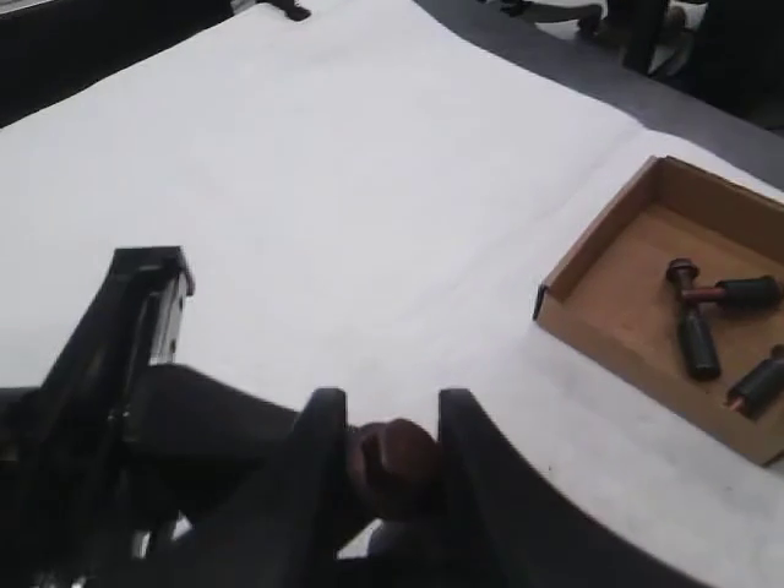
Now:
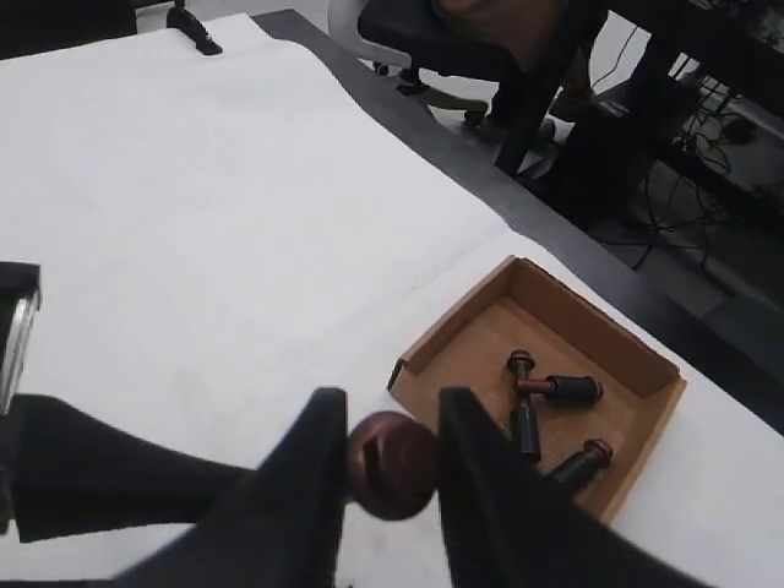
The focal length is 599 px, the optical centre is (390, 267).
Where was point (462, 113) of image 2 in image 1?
[575, 22]
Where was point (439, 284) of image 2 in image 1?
[573, 204]
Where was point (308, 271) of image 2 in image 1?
[432, 215]
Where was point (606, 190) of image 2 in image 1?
[759, 69]
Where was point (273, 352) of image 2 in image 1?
[411, 300]
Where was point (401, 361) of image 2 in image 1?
[543, 288]
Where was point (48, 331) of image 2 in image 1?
[206, 311]
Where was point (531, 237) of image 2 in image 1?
[671, 132]
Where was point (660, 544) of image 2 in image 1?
out of view
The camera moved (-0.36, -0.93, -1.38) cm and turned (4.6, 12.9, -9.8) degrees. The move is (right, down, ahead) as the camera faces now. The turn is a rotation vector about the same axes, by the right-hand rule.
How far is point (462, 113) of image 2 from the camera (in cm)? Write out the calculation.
In image 1: (575, 22)
Lens distortion: small
Without the rotation = (575, 22) rotated by (-4.6, -12.9, 9.8) degrees = (464, 108)
Shift in y = 108 - 113 = -5 px, too small to triangulate
Depth ~ 199.6 cm
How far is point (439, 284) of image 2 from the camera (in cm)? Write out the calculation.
In image 1: (573, 204)
Lens distortion: small
Without the rotation = (573, 204) rotated by (-4.6, -12.9, 9.8) degrees = (437, 273)
Shift in y = 273 - 284 = -11 px
Pixels from centre = 273 - 267 = 6 px
Depth = (focal length * move down - pixels from centre * move ahead) / shift = (599 * (-0.93) - 6 * (-1.38)) / (-11) = (-557.07 - (-8.28)) / (-11) = -548.79 / (-11) = 49.9 cm
